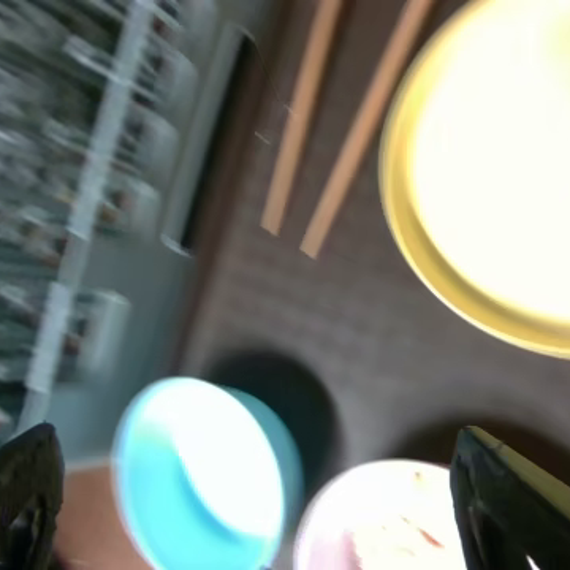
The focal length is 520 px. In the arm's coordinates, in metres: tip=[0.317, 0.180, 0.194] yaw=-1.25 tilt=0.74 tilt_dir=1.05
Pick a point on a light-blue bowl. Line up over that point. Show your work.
Light-blue bowl: pixel (208, 459)
Going straight down, the gripper lands at: (453, 382)
Error right in the image ≈ -0.158 m
Error up in the image ≈ -0.059 m
Image right, in the arm's axes = (cos(yaw), sin(yaw)) = (cos(-1.25), sin(-1.25)) = (0.315, -0.949)
Image up, in the arm's axes = (-sin(yaw), cos(yaw)) = (0.949, 0.315)
Move = error right × image right + error up × image up = -0.158 × (0.315, -0.949) + (-0.059) × (0.949, 0.315) = (-0.106, 0.131) m
Target = tip + move = (0.317, 0.180) + (-0.106, 0.131) = (0.211, 0.311) m
Distance to move = √((-0.106)² + 0.131²) = 0.169 m
Lined up before moving (within 0.02 m)? 0.169 ≥ 0.02, so no
